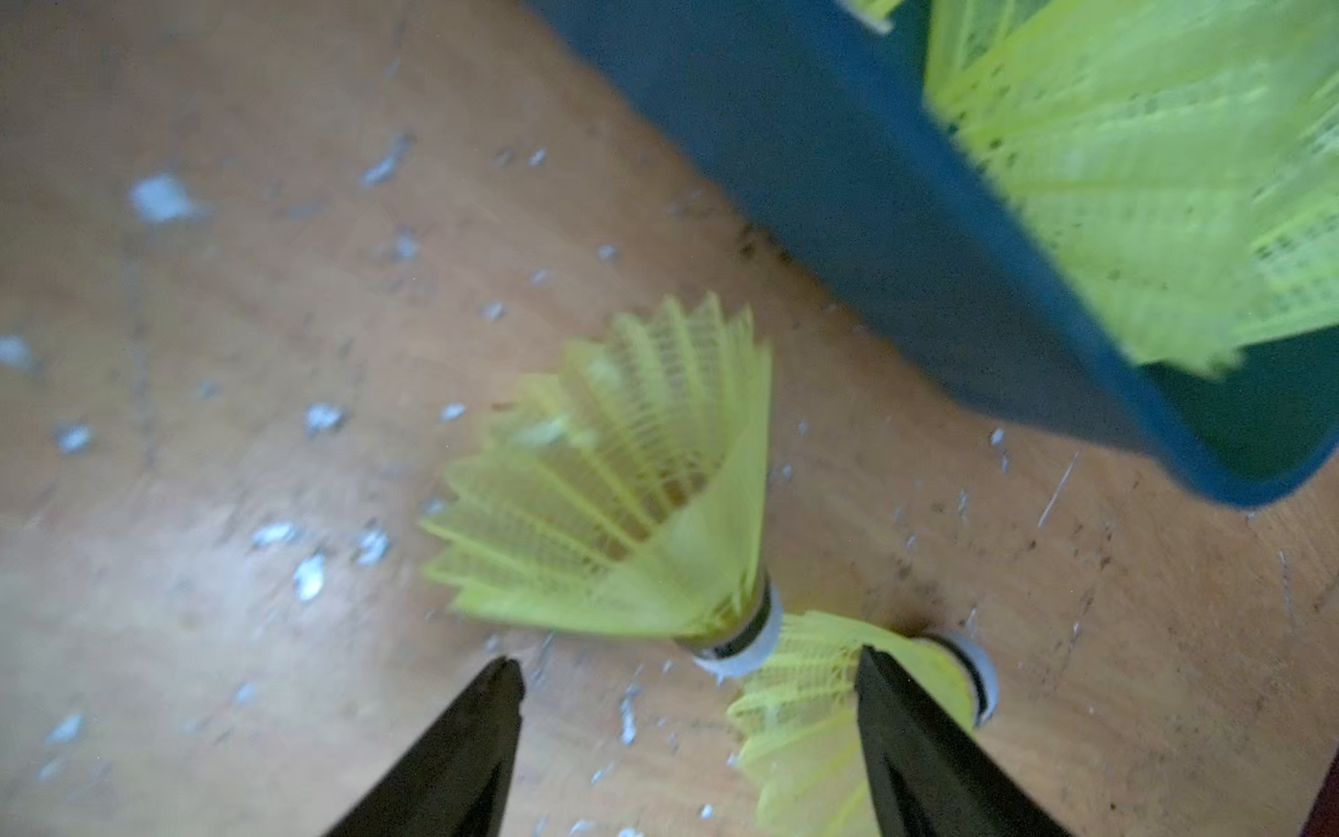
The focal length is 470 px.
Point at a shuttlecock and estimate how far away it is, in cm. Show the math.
Position in the image: (602, 527)
Opposite edges: (448, 486), (765, 474)
Apparent size = √((765 - 448)² + (486 - 474)²) = 317 px
Physical size ≈ 7.8 cm
Depth = focal length × physical size / apparent size = 470 × 7.8 / 317 = 11.6 cm
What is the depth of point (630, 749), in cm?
12.5
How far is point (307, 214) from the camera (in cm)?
8.7
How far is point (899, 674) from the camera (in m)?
0.08
